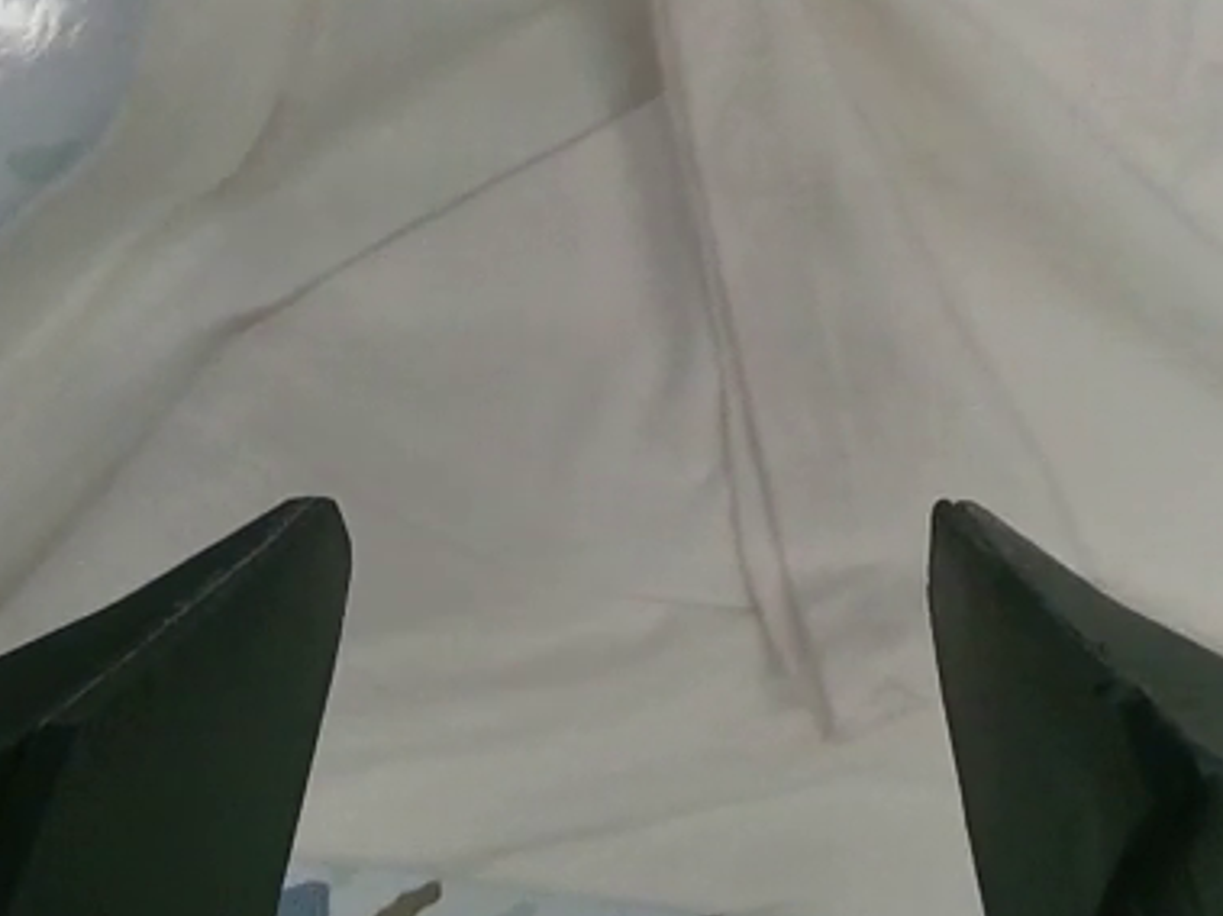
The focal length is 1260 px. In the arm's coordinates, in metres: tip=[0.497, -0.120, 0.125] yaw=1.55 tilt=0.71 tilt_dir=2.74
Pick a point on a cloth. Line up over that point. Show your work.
Cloth: pixel (1172, 146)
Where the gripper would land: (483, 337)
Error right in the picture ≈ 0.163 m
Error up in the picture ≈ 0.035 m
Picture right, in the arm's axes = (cos(yaw), sin(yaw)) = (cos(1.55), sin(1.55)) = (0.021, 1.000)
Picture up, in the arm's axes = (-sin(yaw), cos(yaw)) = (-1.000, 0.021)
Move = error right * picture right + error up * picture up = 0.163 * (0.021, 1.000) + 0.035 * (-1.000, 0.021) = (-0.032, 0.164) m
New position = tip + move = (0.497, -0.120) + (-0.032, 0.164) = (0.465, 0.044) m
Length of the move = sqrt((-0.032)^2 + 0.164^2) = 0.167 m
Lined up before moving (within 0.02 m)? 0.167 >= 0.02, so no
